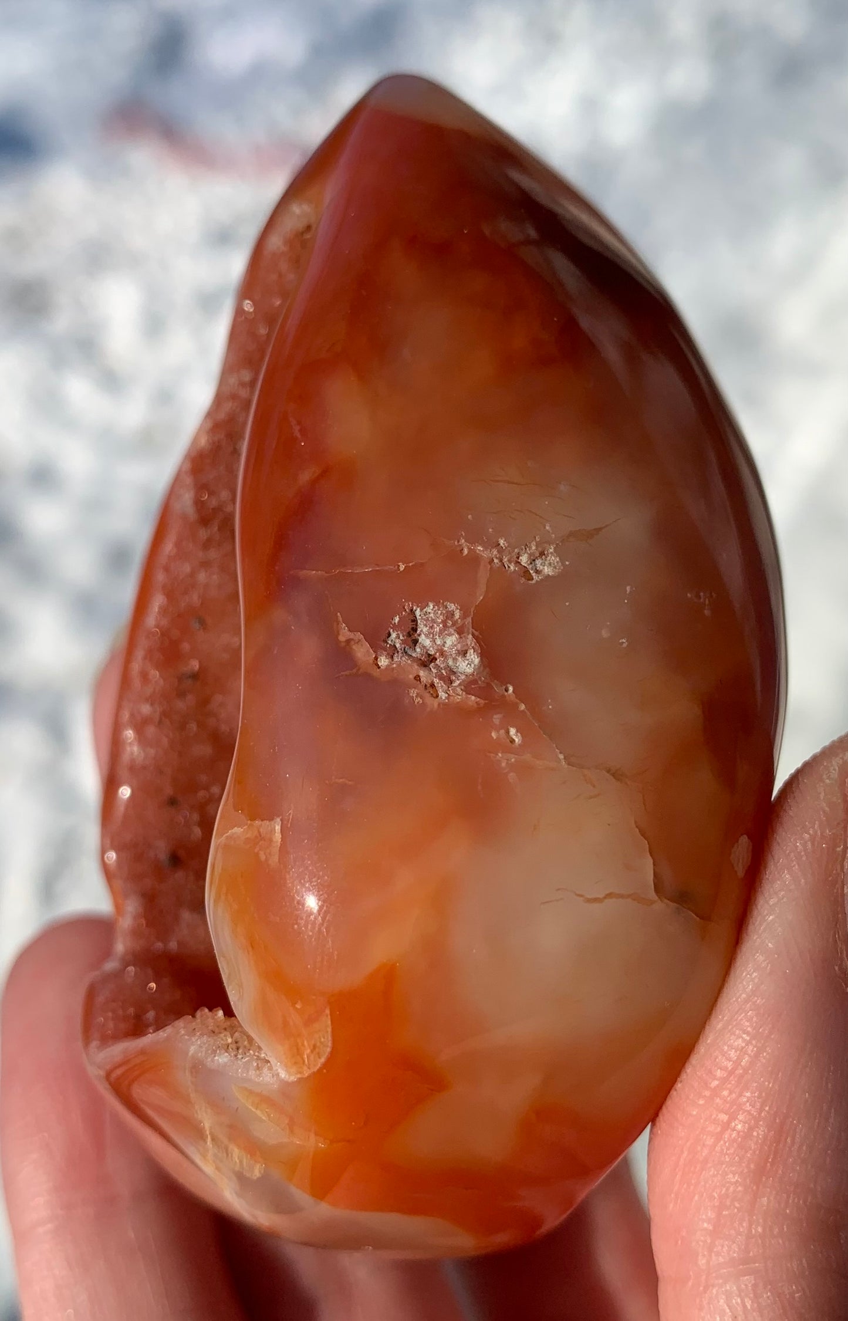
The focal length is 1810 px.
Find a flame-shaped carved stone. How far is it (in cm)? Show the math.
Location: (433, 712)
Endpoints: (378, 1243), (489, 125)
Size in pixels = √((489 - 378)² + (1243 - 125)²) = 1123 px
Actual size ≈ 8.8 cm
Depth = focal length · actual size / size in pixels = 1810 · 8.8 / 1123 = 14.2 cm
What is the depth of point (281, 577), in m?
0.145
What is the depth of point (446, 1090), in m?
0.138
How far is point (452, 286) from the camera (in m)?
0.145
